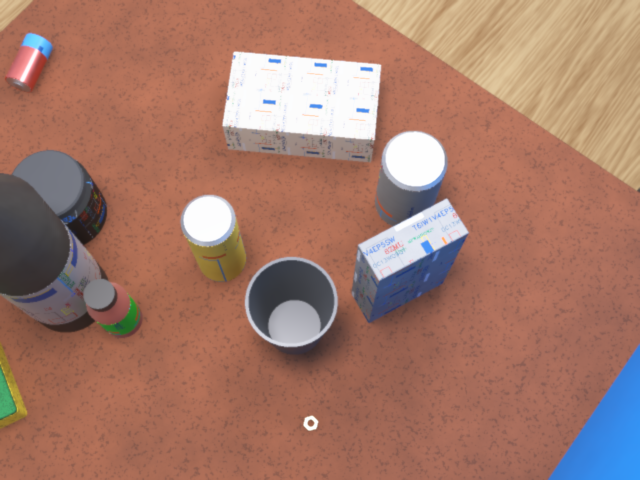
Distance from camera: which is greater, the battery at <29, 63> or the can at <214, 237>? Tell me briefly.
That's the battery.

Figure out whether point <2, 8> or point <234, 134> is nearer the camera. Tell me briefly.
Pretty sure it's point <234, 134>.

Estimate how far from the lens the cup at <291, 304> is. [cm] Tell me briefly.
Around 91 centimetres.

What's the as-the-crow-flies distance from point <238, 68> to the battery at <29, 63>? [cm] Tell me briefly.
25 centimetres or so.

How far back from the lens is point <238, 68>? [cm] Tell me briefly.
The depth is 94 centimetres.

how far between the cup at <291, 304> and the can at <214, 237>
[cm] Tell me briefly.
~15 centimetres

